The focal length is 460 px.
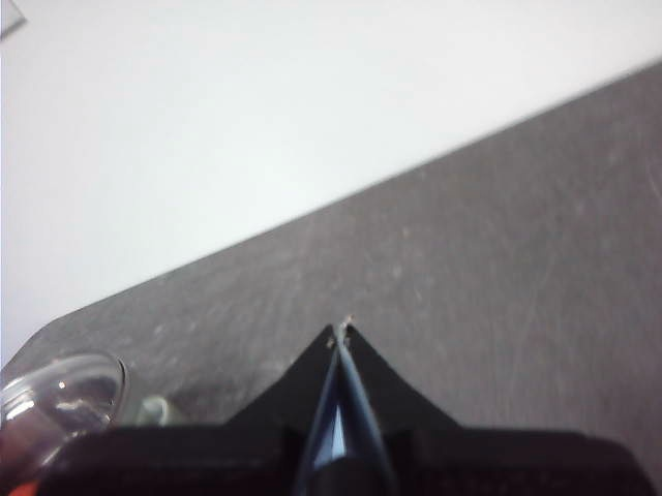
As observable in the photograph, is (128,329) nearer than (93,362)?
No

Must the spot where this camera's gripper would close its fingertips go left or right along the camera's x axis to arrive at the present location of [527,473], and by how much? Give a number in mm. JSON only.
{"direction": "right", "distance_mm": 21}

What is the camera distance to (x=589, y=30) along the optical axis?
26.03 inches

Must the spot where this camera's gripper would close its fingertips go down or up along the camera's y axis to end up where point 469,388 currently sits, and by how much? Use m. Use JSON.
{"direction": "down", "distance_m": 0.090}

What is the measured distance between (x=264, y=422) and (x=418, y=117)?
0.714 meters

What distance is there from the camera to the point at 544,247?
47.5 cm

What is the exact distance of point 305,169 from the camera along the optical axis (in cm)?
79.5

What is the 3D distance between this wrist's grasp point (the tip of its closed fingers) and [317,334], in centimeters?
41.0

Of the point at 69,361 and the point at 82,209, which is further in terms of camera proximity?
the point at 82,209

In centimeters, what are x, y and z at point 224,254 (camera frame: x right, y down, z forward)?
(-20.9, 1.5, 85.1)

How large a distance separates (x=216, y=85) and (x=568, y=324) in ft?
1.963

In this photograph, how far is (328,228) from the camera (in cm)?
73.8

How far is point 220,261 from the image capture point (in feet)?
2.738

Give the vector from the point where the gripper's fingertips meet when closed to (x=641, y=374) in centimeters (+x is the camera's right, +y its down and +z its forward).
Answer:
(21.2, 6.4, 19.4)

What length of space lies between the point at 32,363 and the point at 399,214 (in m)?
0.724

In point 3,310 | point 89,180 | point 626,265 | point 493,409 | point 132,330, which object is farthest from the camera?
point 3,310

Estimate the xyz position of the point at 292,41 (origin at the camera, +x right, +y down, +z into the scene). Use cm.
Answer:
(-6.9, -30.1, 68.7)

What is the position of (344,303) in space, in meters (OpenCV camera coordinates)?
(0.007, 0.068, 0.558)

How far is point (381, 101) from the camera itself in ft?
2.389

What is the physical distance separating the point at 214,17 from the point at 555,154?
1.669 feet

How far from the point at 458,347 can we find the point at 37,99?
2.457 ft

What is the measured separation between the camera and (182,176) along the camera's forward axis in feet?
2.659

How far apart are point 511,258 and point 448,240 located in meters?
0.094

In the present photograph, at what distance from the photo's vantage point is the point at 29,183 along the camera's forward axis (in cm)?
82.8

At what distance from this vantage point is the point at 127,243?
88.9 cm

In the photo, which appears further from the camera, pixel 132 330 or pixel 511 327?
pixel 132 330

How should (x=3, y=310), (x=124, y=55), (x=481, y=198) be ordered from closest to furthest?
(x=481, y=198) → (x=124, y=55) → (x=3, y=310)
